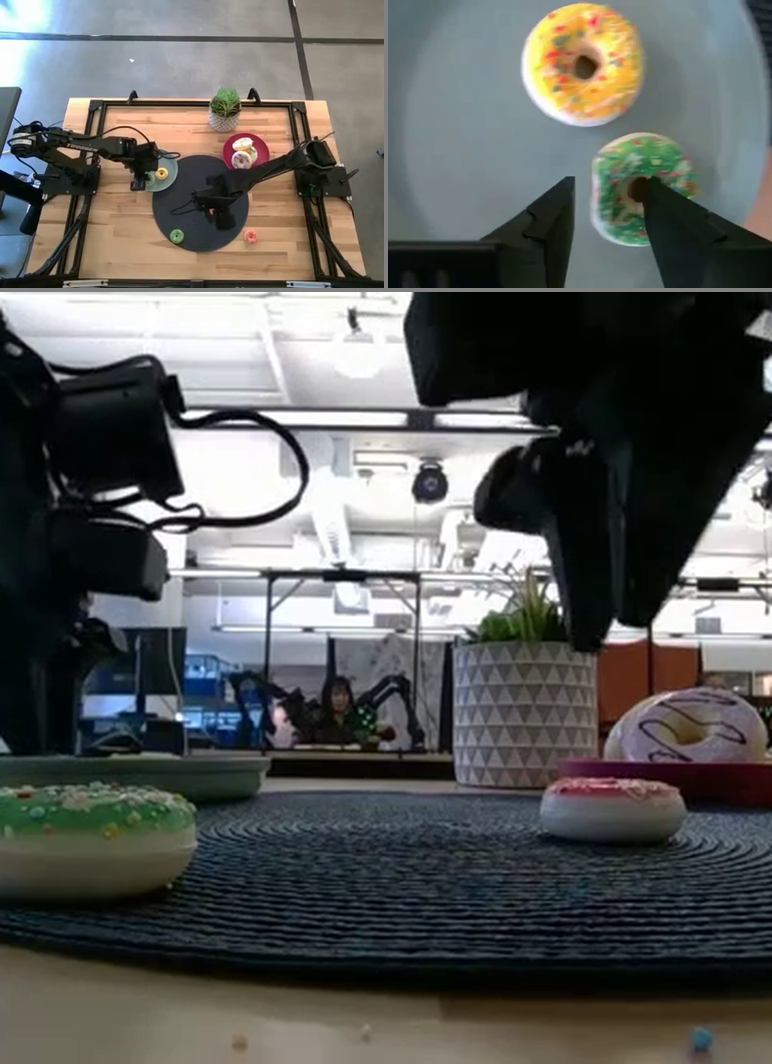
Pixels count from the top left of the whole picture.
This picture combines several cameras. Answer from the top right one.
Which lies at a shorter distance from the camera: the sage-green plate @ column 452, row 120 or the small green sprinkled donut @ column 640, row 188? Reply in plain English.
It's the small green sprinkled donut.

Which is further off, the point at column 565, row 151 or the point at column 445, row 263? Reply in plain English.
The point at column 565, row 151 is the farther one.

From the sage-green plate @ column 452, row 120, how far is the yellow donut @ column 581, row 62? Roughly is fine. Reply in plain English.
They're about 71 mm apart.

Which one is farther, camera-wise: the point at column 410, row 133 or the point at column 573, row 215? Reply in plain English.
The point at column 410, row 133 is further.

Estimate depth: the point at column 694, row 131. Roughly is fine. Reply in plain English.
It's 131 mm away.

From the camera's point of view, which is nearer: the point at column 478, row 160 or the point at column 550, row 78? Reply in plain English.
The point at column 550, row 78.

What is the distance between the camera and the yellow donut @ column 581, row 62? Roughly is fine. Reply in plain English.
About 113 mm from the camera.

